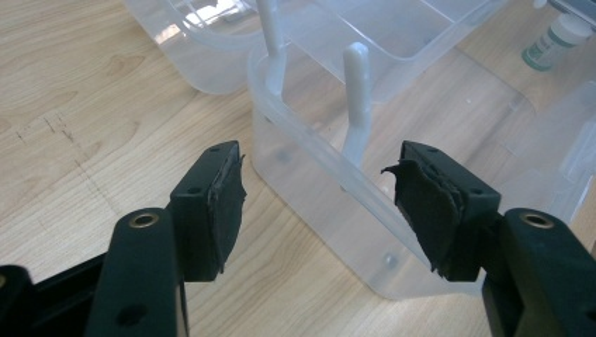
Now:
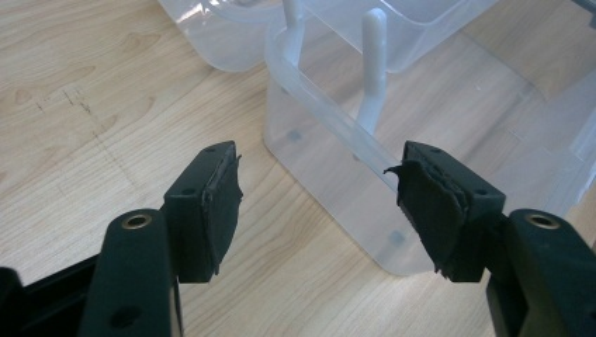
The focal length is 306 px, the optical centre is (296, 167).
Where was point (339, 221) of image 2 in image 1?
[331, 244]
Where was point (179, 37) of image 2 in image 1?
[163, 58]
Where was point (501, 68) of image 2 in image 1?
[490, 78]
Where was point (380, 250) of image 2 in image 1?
[373, 274]
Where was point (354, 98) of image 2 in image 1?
[344, 116]
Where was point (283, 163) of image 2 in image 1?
[272, 186]
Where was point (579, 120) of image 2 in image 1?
[569, 135]
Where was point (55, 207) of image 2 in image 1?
[35, 242]
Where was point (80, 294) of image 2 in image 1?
on the gripper
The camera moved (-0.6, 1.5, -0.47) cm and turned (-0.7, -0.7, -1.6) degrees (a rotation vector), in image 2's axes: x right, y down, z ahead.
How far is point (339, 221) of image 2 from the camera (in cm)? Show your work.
In image 1: (331, 244)
Lens distortion: small
Without the rotation = (331, 244) rotated by (0.7, 0.7, 1.6) degrees = (333, 241)
Shift in y = 241 - 221 = 20 px
Pixels from centre = 241 - 167 = 74 px
Depth = (focal length * move down - pixels from centre * move ahead) / shift = (306 * 1.5 - 74 * (-0.47)) / 20 = (459 - (-34.78)) / 20 = 493.78 / 20 = 24.7 cm
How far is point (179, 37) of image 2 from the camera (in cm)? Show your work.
In image 1: (163, 58)
Lens distortion: small
Without the rotation = (163, 58) rotated by (0.7, 0.7, 1.6) degrees = (170, 51)
Shift in y = 51 - 37 = 14 px
Pixels from centre = 51 - 167 = -116 px
Depth = (focal length * move down - pixels from centre * move ahead) / shift = (306 * 1.5 - (-116) * (-0.47)) / 14 = (459 - 54.52) / 14 = 404.48 / 14 = 28.9 cm
